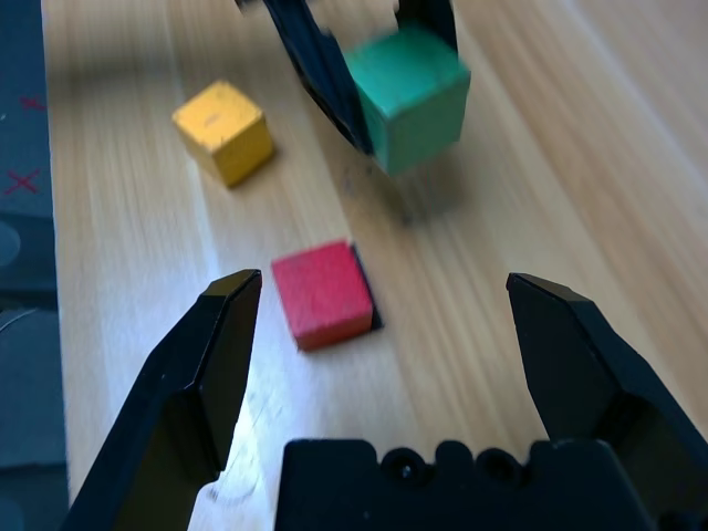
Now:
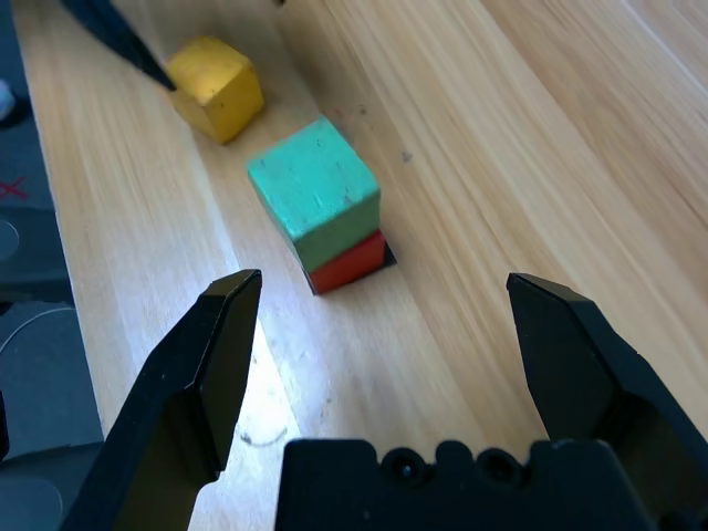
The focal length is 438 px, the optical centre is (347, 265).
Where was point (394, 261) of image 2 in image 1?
[381, 326]
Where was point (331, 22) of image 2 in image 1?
hidden
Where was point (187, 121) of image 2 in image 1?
[196, 161]
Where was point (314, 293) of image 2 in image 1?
[298, 350]
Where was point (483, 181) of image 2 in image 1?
[479, 254]
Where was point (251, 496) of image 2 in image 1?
out of view
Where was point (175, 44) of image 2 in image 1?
[194, 89]
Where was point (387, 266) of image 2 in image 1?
[374, 330]
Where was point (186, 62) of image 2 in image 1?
[201, 107]
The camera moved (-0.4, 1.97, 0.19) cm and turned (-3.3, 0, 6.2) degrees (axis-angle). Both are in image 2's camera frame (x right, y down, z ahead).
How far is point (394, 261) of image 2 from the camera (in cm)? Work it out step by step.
In image 1: (381, 326)
Lens distortion: small
With the camera's turn undone = (381, 326) rotated by (3.3, 0, -6.2) degrees = (386, 297)
Shift in y = 297 - 261 = 36 px
Pixels from centre = 297 - 265 = 32 px
Depth = (focal length * move down - pixels from centre * move ahead) / shift = (438 * 1.97 - 32 * 0.19) / 36 = (862.86 - 6.08) / 36 = 856.78 / 36 = 23.8 cm
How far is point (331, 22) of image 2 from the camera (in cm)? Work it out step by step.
In image 1: hidden, so can't triangulate
Depth by eye: about 31.2 cm
